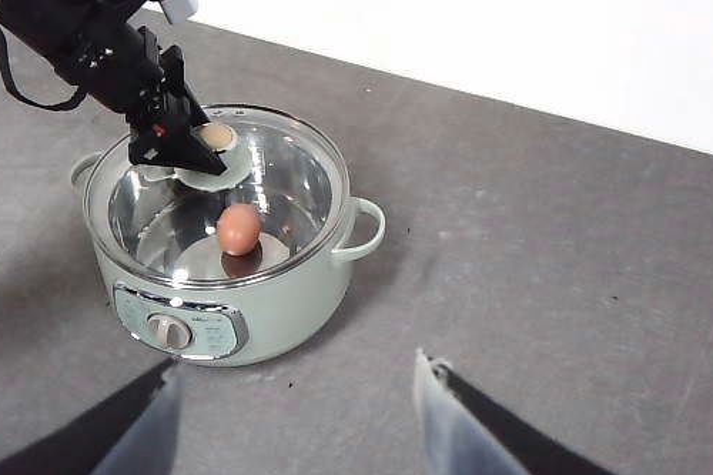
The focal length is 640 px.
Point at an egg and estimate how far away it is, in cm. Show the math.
Location: (240, 221)
Opposite edges: (238, 203), (238, 254)
Span in pixels = 254 - 203 = 51 px
Real span ≈ 5.1 cm
Distance = focal length * real span / span in pixels = 640 * 5.1 / 51 = 64.0 cm
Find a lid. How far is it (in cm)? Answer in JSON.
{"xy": [151, 221], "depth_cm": 65.0}
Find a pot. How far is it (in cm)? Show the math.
Location: (208, 307)
Opposite edges: (104, 282), (348, 192)
Span in pixels = sqrt((348 - 104)^2 + (282 - 192)^2) = 260 px
Real span ≈ 22.7 cm
Distance = focal length * real span / span in pixels = 640 * 22.7 / 260 = 55.9 cm
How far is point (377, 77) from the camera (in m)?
0.92
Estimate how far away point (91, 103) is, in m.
0.88
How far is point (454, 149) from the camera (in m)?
0.81
